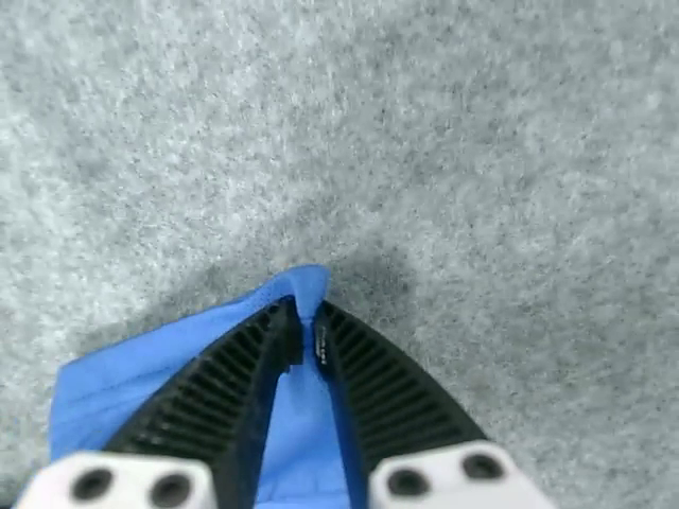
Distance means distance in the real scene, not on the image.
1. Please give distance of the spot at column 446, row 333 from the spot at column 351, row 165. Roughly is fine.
60 millimetres.
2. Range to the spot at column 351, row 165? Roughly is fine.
137 millimetres.
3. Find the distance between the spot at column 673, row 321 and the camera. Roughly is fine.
147 millimetres.
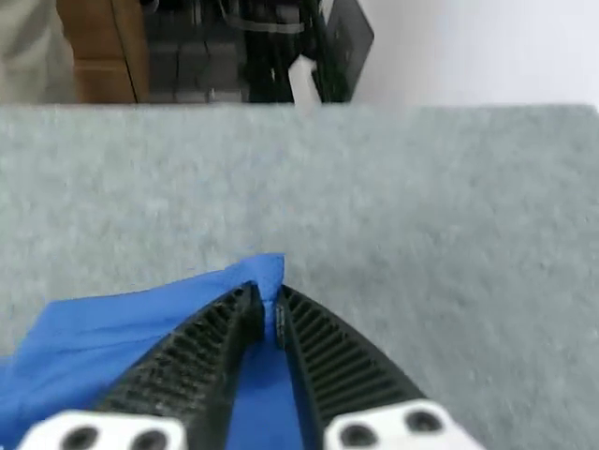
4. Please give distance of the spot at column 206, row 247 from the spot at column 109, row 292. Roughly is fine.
75 millimetres.
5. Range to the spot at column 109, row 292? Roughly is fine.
308 millimetres.
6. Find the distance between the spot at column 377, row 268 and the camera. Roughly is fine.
334 millimetres.
